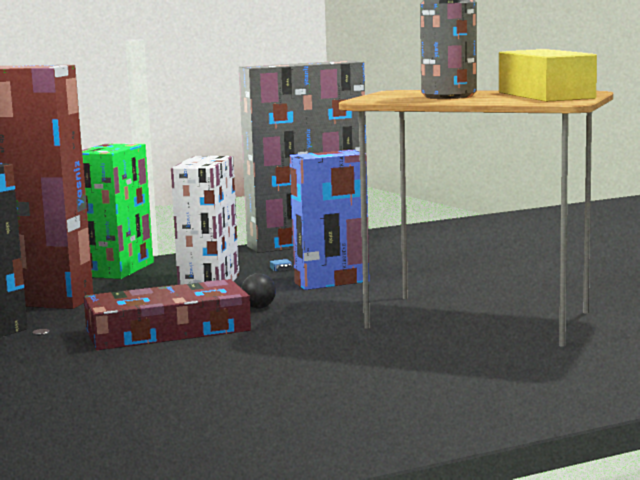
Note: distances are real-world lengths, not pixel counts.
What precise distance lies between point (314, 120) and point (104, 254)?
0.369 metres

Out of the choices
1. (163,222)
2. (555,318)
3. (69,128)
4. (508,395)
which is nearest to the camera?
(508,395)

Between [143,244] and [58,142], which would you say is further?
[143,244]

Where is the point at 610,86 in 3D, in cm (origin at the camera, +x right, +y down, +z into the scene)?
(121.2, -64.1, 478.8)

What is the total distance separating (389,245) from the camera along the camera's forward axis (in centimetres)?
172.3

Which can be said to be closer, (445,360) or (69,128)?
(445,360)

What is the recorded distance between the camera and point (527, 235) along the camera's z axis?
1.759 metres

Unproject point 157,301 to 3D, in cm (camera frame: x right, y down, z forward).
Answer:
(-18.3, 6.9, 129.0)

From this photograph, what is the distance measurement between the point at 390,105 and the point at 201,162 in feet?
1.152

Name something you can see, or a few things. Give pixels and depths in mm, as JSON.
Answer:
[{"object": "box", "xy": [286, 128], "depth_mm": 1681}]

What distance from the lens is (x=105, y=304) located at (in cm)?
128.5

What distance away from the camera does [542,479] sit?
102.76 inches

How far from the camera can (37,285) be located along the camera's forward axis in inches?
56.56

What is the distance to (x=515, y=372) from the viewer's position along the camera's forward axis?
114.2cm

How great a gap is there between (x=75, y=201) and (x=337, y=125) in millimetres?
451

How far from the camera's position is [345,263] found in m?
1.496

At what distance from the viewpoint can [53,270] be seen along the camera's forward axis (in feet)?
4.677

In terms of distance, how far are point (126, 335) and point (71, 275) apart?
0.193 m
